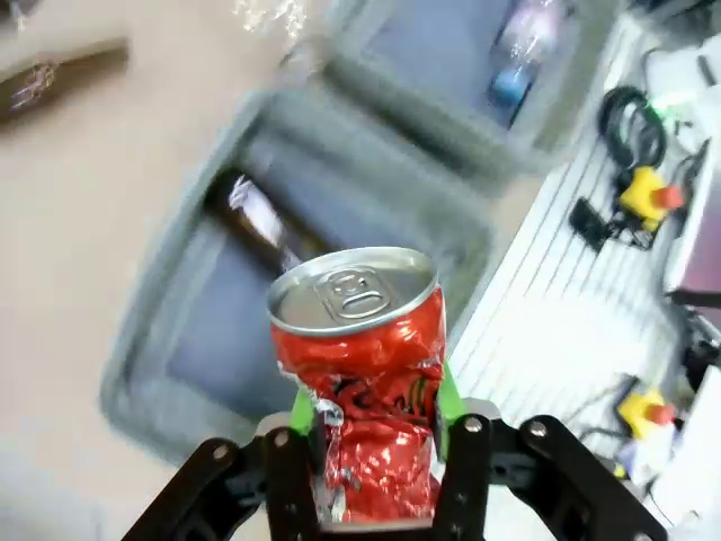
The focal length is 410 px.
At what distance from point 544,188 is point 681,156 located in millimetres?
371

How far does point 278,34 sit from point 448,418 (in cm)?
36.1

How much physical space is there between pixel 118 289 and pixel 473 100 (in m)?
0.38

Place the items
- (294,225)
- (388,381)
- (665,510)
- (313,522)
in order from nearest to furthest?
1. (313,522)
2. (388,381)
3. (294,225)
4. (665,510)

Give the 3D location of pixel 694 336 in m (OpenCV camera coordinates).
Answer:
(0.671, 0.120, 0.619)

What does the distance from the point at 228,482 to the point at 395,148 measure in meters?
0.25

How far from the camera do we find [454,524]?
69 mm

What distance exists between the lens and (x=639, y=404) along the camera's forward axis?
552 millimetres

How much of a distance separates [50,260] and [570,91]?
0.52 metres

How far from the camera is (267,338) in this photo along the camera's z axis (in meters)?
0.34

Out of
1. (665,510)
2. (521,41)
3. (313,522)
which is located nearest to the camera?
(313,522)

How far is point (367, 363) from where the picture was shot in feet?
0.37

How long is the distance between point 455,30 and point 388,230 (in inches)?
8.83

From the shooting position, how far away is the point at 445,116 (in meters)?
0.29

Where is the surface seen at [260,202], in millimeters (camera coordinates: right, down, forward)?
(-74, -55, 294)

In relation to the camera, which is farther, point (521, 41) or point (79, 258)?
point (521, 41)

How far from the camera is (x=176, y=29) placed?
30.9cm

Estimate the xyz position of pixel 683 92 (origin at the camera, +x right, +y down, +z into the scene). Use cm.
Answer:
(57.6, -32.7, 51.0)

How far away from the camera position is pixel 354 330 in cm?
11.0

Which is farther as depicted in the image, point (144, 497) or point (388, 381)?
point (144, 497)

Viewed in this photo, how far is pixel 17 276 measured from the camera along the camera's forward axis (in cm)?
29.2

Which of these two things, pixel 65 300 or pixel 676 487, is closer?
pixel 65 300

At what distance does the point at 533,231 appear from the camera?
21.26 inches
